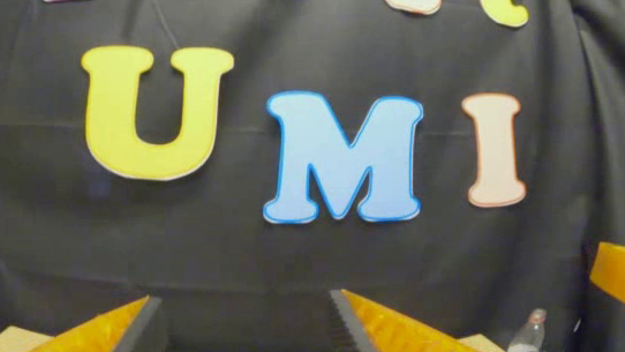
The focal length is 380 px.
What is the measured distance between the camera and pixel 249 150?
80.0 centimetres

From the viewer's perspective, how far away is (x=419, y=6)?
81.4 centimetres

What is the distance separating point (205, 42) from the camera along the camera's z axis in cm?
77.6

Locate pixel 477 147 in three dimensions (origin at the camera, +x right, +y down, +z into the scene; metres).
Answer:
(0.394, -0.066, 0.808)

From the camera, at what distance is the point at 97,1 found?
0.712 m

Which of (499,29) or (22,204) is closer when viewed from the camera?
(22,204)

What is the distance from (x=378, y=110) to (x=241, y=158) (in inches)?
13.09

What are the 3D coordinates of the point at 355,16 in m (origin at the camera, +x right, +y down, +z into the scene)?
(0.119, -0.428, 0.810)

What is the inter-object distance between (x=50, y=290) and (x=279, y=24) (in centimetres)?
95.4

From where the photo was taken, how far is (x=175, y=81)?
2.536 ft

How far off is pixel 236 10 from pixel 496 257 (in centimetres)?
91.2

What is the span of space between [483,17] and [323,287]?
0.860 metres

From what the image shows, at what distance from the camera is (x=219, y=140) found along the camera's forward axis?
2.584 feet

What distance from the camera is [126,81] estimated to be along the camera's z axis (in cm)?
73.6

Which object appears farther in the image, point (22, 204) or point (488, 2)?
point (488, 2)

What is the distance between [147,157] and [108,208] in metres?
0.166

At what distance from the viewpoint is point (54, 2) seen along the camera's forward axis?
68.3 centimetres

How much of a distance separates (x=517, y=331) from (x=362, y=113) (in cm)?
72.4

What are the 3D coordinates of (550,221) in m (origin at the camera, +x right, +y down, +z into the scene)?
(0.565, 0.133, 0.730)

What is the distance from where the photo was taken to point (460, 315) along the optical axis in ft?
2.592
